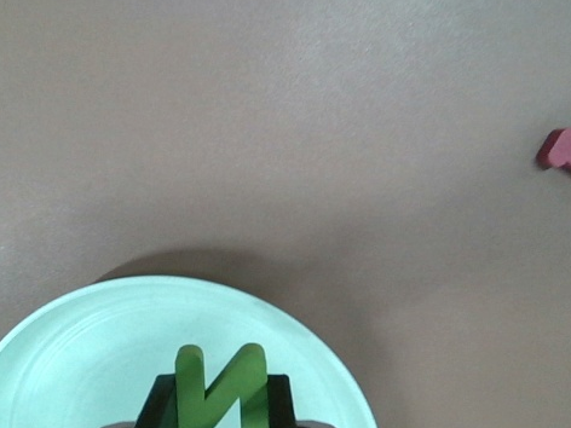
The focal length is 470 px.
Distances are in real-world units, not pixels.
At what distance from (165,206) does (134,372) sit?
84 mm

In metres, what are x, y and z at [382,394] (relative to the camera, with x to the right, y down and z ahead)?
(0.048, 0.090, 0.234)

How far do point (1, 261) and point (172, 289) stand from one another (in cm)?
9.4

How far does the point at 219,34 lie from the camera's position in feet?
0.68

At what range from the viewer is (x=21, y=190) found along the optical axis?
21.7 cm

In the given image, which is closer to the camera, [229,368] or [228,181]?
[229,368]

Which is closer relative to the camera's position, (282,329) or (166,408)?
(166,408)

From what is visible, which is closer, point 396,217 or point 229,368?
point 229,368

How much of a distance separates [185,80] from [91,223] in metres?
0.08

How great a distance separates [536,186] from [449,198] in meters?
0.04

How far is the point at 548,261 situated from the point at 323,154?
0.12m

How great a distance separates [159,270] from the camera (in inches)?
8.79

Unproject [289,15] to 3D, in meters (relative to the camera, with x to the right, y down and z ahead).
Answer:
(0.001, -0.087, 0.208)

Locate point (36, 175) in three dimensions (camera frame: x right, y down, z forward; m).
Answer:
(-0.119, -0.018, 0.216)

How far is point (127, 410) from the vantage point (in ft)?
0.74

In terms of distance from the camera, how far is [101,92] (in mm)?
211

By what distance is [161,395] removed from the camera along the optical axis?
0.456 feet

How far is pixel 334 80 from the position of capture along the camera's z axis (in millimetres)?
212

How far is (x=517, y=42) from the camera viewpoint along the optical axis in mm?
211

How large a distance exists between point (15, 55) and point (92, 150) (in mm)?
56

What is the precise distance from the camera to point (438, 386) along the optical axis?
23.4 centimetres
